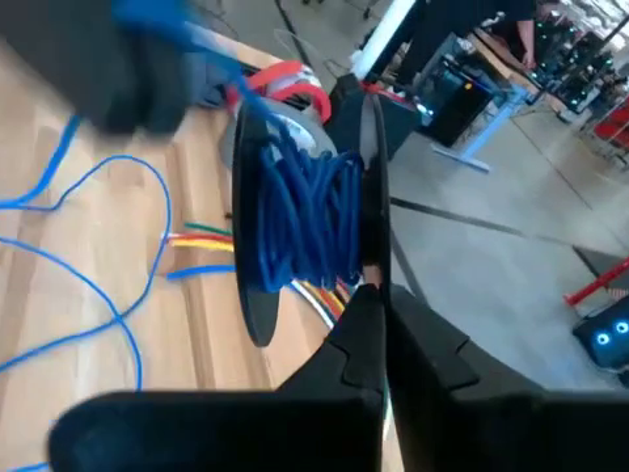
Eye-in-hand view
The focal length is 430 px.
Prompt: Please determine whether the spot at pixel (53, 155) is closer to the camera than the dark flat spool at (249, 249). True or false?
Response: false

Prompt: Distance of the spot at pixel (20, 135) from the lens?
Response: ~37 centimeters

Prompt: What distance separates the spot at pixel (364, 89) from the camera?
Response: ~213 centimeters

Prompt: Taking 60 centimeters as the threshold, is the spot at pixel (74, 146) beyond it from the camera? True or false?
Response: false

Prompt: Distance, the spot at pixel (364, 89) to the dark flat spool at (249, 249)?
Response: ~217 centimeters

